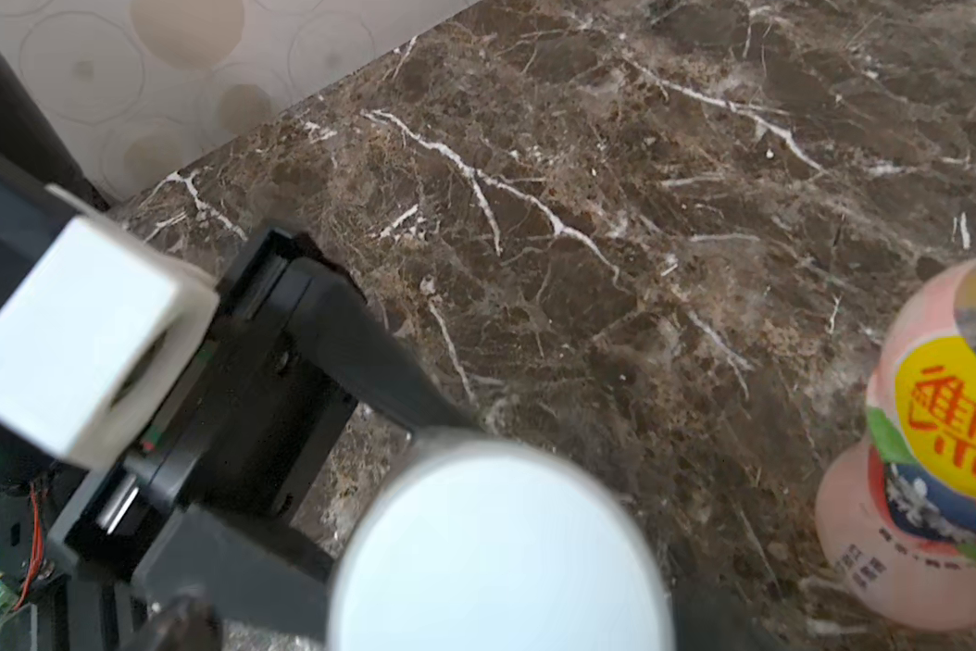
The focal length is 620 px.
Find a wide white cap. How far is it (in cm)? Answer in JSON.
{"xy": [501, 619], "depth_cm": 6.7}
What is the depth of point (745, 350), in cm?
35.8
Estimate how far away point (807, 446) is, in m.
0.319
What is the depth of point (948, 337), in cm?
16.6
